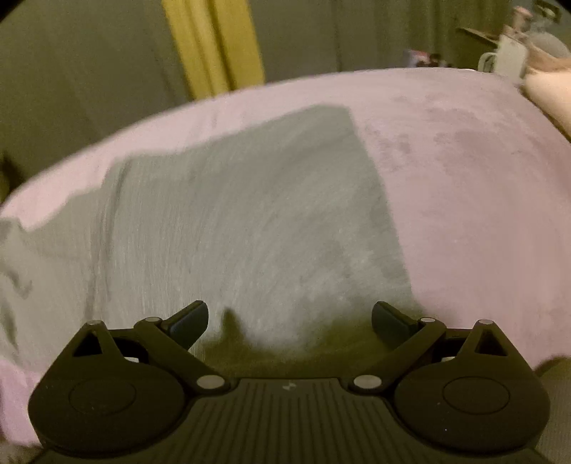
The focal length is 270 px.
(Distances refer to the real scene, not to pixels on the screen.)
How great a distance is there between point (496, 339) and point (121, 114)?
4.838 ft

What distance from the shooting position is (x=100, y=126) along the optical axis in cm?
100.6

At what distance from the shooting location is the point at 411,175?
232mm

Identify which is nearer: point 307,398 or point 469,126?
point 307,398

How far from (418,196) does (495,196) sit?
0.10 m

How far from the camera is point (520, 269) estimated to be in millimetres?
173

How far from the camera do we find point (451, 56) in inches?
35.97

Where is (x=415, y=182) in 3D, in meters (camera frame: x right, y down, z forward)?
(0.116, -0.060, 0.227)

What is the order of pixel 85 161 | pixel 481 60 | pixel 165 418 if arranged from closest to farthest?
1. pixel 165 418
2. pixel 85 161
3. pixel 481 60

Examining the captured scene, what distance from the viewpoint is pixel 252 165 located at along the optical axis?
0.24m

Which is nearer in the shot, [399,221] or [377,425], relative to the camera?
[377,425]

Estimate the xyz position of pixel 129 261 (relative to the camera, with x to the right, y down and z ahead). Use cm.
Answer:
(-13.5, 1.2, 19.3)

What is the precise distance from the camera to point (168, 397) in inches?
1.94

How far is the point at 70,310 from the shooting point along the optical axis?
0.17m

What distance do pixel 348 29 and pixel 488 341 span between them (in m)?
1.24

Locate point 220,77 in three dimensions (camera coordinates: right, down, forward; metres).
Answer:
(-0.311, -0.742, 0.973)

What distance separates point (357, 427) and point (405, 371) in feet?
0.08

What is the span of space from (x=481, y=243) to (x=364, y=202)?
0.11m

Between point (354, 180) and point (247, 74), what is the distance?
3.558 ft

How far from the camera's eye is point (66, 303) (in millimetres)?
170

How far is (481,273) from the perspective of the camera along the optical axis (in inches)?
6.95

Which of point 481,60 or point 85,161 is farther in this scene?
point 481,60

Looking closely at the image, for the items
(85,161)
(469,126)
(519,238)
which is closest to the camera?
(519,238)
